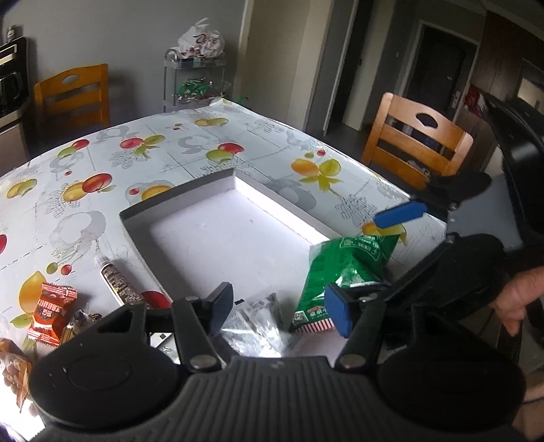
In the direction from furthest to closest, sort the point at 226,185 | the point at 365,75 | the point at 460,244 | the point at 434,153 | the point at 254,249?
the point at 365,75 → the point at 434,153 → the point at 226,185 → the point at 254,249 → the point at 460,244

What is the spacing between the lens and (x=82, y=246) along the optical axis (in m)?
0.265

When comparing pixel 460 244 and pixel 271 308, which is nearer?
pixel 460 244

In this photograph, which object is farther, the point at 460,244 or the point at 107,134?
the point at 107,134

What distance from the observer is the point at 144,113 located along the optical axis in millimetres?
1285

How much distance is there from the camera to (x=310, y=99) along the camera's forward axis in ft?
7.404

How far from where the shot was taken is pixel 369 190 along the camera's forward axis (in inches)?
17.66

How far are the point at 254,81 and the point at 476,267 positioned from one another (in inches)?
85.26

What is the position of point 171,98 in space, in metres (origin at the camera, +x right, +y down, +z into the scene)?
(-0.620, -0.761, 1.265)

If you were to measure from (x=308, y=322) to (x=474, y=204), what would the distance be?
0.167 metres

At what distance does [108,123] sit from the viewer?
3.468 ft

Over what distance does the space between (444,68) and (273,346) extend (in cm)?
444.3

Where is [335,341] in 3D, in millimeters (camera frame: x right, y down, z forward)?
(59, 114, 228)

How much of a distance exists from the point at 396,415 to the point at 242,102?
5.833 feet

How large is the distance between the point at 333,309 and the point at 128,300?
0.672 feet

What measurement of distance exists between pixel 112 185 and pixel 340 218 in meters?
0.390

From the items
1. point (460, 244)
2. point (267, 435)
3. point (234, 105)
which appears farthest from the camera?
point (234, 105)

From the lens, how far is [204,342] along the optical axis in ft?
0.225

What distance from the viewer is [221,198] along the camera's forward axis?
1.234 ft

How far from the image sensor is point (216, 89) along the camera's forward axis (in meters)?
1.369

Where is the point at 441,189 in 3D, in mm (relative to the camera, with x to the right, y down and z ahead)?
(147, -33, 188)

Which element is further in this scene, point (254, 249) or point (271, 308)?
point (254, 249)

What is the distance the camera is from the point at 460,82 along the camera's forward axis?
2.618 metres
